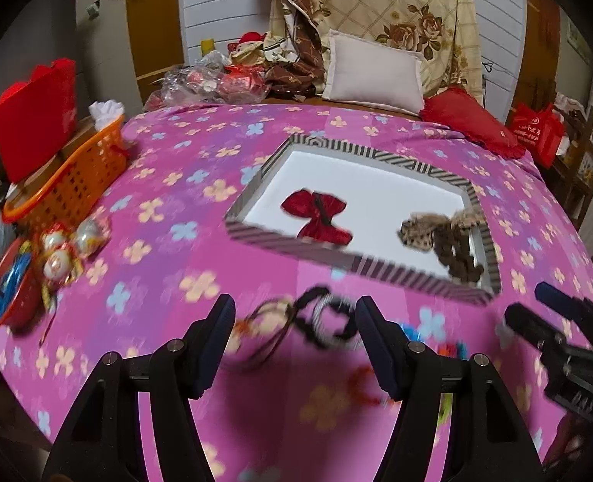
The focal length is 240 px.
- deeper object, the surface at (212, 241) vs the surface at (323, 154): surface at (323, 154)
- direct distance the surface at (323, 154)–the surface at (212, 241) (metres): 0.246
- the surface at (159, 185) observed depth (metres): 0.358
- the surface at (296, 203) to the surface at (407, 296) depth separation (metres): 0.071
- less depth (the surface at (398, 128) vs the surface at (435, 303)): surface at (435, 303)
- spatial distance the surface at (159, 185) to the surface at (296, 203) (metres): 0.251
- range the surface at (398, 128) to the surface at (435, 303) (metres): 0.472
